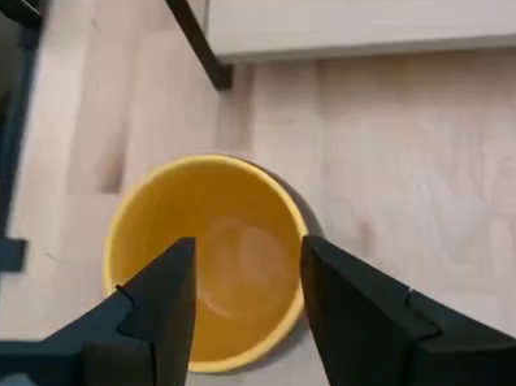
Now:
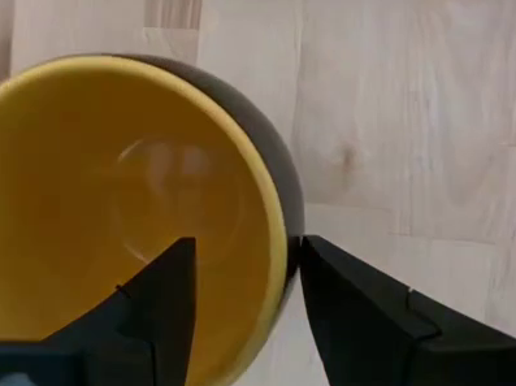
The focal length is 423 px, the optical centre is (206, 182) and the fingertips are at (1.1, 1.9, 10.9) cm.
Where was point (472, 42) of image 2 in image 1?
[444, 146]
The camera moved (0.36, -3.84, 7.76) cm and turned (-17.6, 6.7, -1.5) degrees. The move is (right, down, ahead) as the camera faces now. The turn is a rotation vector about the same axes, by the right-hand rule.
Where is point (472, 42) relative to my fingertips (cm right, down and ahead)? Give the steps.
In image 1: (444, 146)
Lens distortion: small
Without the rotation = (444, 146) rotated by (17.6, -6.7, 1.5) degrees = (399, 19)
Disparity in x = 399 - 472 = -73 px
Pixels from centre = 399 - 206 = 193 px
Depth = (focal length * move right - pixels from centre * move ahead) / disparity = (423 * 0.36 - 193 * 7.76) / (-73) = (152.28 - 1497.68) / (-73) = -1345.4 / (-73) = 18.4 cm
Right of the camera ≈ 11.7 cm
Down from the camera ≈ -6.2 cm
Offset = (right, down, depth) - fingertips = (11.7, -6.2, 18.4) - (1.1, 1.9, 10.9) = (10.6, -8.1, 7.5) cm
Between the fingers? no
